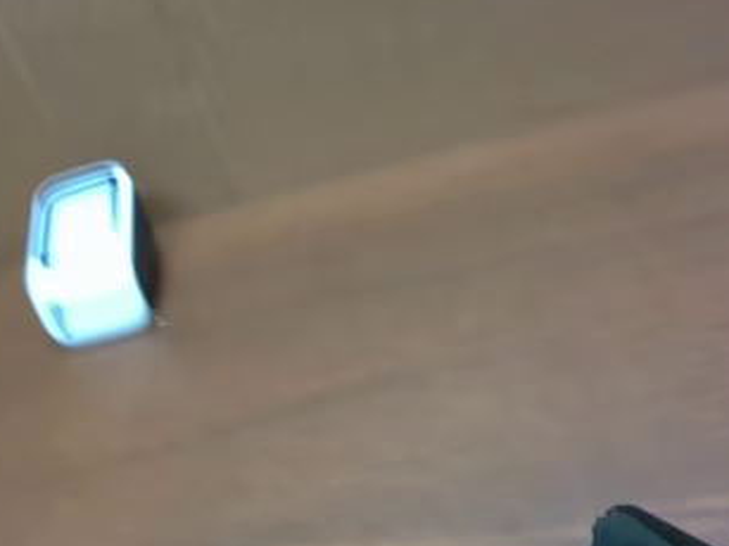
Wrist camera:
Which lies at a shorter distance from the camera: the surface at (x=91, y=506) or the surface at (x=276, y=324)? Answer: surface at (x=91, y=506)
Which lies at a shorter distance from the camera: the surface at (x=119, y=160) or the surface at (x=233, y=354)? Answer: surface at (x=233, y=354)
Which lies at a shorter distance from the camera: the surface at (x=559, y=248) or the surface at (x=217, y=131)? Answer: surface at (x=559, y=248)
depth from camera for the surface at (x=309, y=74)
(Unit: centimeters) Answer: 63
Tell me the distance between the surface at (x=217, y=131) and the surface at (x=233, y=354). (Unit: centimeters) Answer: 22
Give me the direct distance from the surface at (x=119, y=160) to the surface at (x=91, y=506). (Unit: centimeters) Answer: 33
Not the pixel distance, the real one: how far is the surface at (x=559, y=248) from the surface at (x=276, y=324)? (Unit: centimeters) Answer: 20
